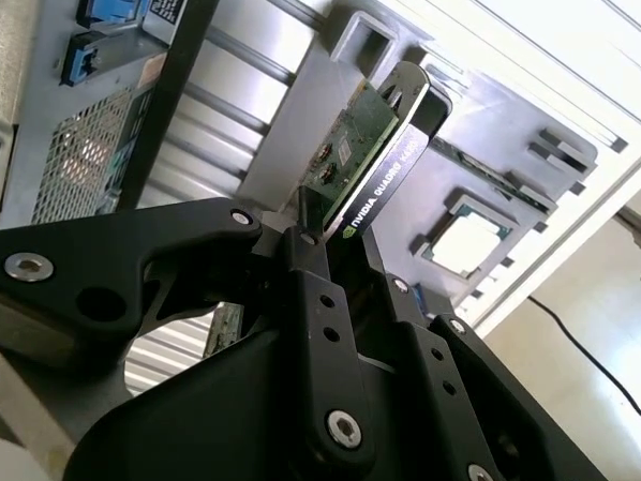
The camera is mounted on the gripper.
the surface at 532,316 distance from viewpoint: 1568 mm
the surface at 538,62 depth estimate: 281 mm
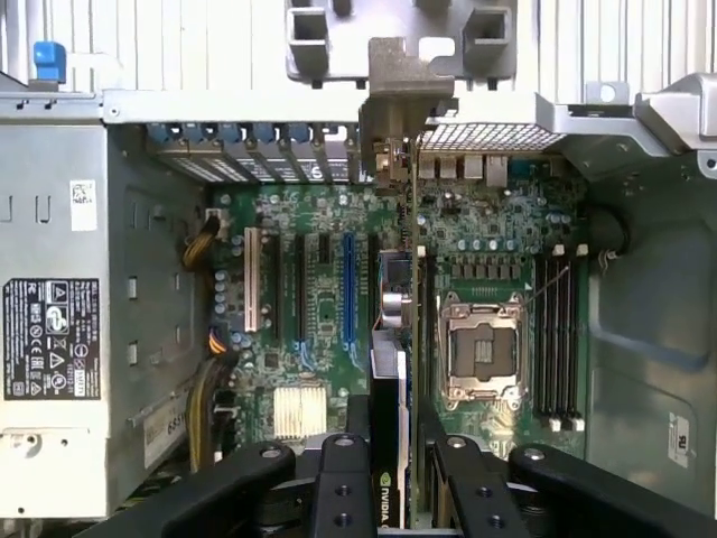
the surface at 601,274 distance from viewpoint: 369 mm
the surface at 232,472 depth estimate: 97 mm
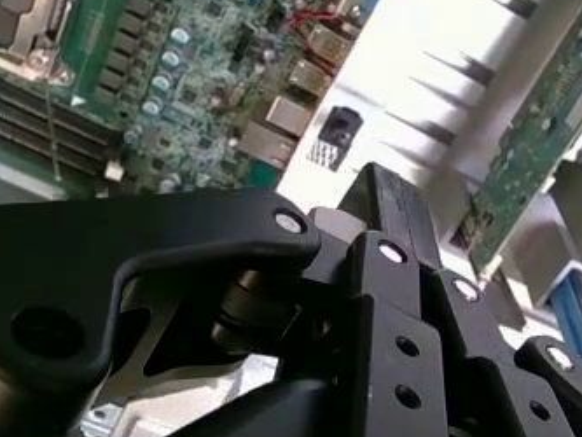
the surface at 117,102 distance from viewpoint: 359 mm
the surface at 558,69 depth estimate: 317 mm
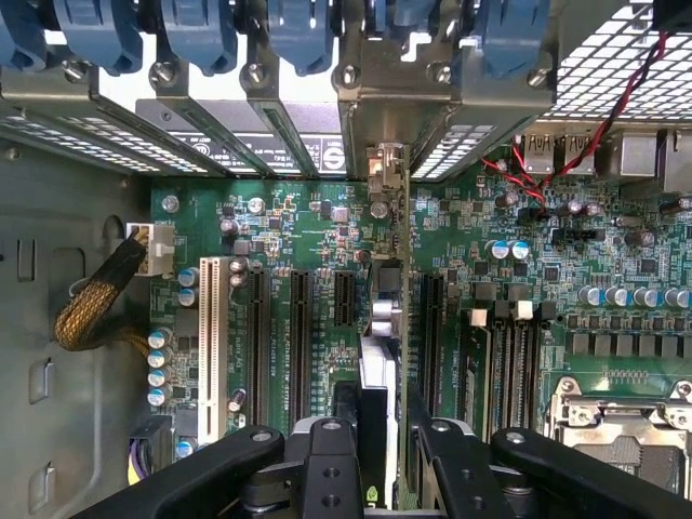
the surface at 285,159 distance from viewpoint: 163 mm
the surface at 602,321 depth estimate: 202 mm
